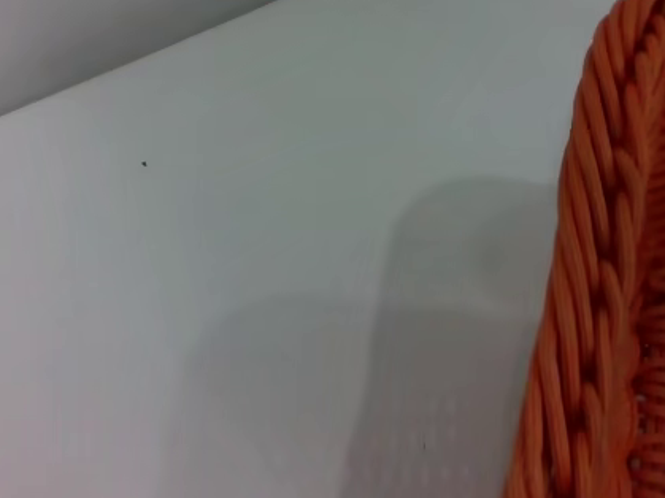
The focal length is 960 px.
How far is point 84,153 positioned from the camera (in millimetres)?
326

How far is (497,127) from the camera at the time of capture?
0.327m

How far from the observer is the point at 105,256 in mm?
300

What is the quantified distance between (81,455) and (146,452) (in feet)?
0.057

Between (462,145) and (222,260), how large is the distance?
3.53 inches

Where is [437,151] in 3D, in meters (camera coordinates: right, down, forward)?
(0.035, -0.033, 0.321)

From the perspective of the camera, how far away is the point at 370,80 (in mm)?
342

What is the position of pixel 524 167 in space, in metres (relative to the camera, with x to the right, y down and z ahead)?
(0.062, -0.027, 0.316)

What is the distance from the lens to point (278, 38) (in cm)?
35.7

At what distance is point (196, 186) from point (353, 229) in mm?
55

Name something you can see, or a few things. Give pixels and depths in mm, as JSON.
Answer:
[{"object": "tabletop", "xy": [173, 332], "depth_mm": 283}]

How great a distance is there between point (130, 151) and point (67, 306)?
63mm

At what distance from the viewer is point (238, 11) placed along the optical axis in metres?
0.391

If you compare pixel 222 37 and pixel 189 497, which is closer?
pixel 189 497

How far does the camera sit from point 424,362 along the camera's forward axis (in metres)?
0.275

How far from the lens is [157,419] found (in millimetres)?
266

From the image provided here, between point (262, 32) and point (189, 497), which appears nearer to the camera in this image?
point (189, 497)
